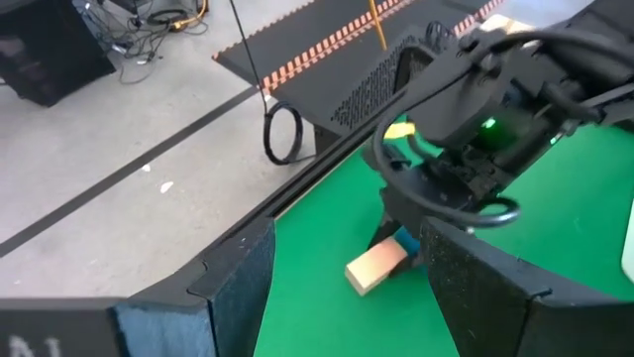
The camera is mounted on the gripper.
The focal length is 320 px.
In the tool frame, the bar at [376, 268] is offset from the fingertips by 1.9 inches right, 5.5 inches down and 7.1 inches forward.
